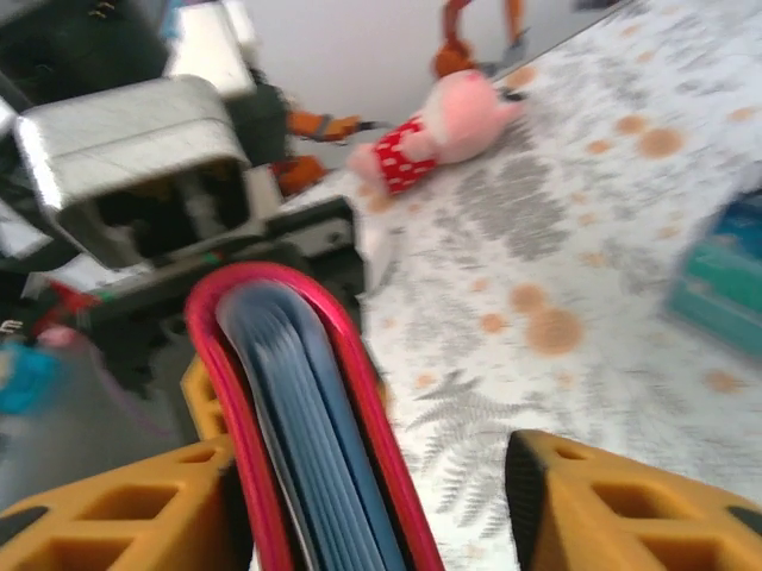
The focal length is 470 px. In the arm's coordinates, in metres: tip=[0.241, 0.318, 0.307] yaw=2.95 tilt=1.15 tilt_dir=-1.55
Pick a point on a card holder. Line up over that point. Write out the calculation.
Card holder: at (312, 416)
Going straight down, the gripper lands at: (385, 455)
Gap right in the image ≈ -0.001 m
Gap up in the image ≈ -0.001 m
Image right, in the arm's axes = (cos(yaw), sin(yaw)) = (cos(2.95), sin(2.95)) = (-0.982, 0.190)
Image up, in the arm's axes = (-sin(yaw), cos(yaw)) = (-0.190, -0.982)
Move = gap right × image right + gap up × image up = -0.001 × (-0.982, 0.190) + (-0.001) × (-0.190, -0.982) = (0.001, 0.001) m
New position = tip + move = (0.241, 0.318) + (0.001, 0.001) = (0.242, 0.319) m
Length of the move = √(0.001² + 0.001²) = 0.001 m
Lined up to begin with (within 0.02 m)? 0.001 < 0.02, so yes
